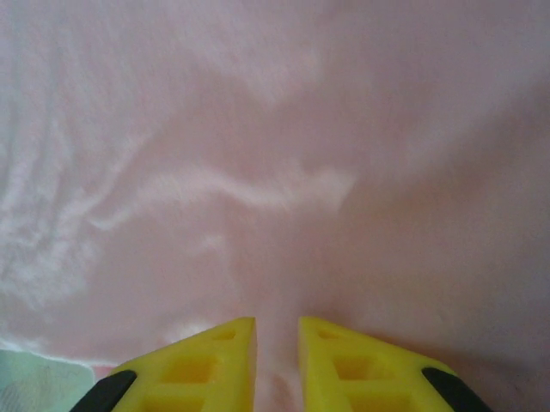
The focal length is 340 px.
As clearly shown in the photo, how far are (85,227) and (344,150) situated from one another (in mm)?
136

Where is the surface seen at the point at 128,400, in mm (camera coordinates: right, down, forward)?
(-24, 32, 56)

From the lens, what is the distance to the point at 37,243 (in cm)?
20.3

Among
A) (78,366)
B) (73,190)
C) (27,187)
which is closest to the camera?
(73,190)

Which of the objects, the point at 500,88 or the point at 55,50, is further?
the point at 55,50

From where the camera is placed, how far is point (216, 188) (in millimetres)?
108

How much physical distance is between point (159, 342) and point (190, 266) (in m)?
0.052

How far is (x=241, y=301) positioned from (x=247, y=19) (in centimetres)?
8.5

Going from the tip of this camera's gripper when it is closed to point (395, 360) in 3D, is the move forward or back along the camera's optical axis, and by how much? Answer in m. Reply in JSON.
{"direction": "back", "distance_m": 0.026}

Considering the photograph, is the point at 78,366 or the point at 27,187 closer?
the point at 27,187

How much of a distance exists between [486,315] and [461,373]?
0.056 feet

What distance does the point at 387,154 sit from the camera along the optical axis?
0.076 m

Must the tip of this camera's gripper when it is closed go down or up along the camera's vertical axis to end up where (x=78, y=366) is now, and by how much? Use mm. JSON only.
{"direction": "down", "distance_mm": 72}

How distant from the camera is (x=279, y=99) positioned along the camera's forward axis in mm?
87

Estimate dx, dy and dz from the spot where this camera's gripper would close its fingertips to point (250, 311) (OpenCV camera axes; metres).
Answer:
(-0.008, 0.000, 0.021)

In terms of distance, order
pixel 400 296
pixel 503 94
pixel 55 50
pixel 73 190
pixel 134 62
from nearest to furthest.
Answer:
pixel 503 94, pixel 400 296, pixel 134 62, pixel 55 50, pixel 73 190

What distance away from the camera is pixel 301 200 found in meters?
0.091

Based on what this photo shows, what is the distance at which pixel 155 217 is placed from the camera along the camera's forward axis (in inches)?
5.11

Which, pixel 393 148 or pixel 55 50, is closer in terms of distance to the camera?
pixel 393 148

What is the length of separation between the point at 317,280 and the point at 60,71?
13.6 cm

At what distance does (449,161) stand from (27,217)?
0.226 meters

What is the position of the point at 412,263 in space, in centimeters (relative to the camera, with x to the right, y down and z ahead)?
(3.3, 1.3, 7.9)

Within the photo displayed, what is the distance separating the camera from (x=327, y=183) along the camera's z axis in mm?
85

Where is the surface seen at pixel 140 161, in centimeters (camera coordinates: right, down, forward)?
(-4.9, -1.7, 12.6)

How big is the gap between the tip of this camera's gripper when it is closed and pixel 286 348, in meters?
0.019

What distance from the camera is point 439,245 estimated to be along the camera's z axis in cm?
7.4

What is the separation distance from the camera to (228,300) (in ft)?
0.389
